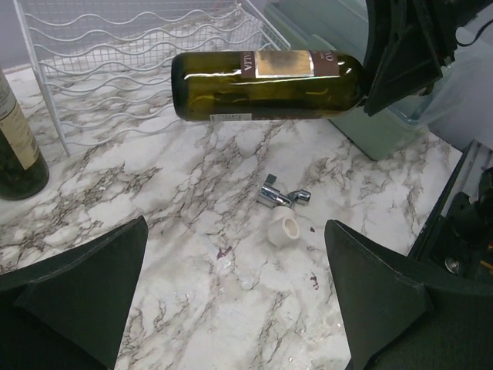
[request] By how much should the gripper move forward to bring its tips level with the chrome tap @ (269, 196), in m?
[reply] 0.208
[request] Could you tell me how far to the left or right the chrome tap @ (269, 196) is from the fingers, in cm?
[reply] 3.9 right
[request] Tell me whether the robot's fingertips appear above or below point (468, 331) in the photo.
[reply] above
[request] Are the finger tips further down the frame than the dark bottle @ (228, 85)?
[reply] yes
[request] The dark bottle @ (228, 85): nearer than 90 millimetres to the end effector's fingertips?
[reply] no
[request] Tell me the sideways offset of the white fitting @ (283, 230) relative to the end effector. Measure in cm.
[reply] 5.2 right
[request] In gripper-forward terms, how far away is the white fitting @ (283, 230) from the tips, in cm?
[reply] 13.1
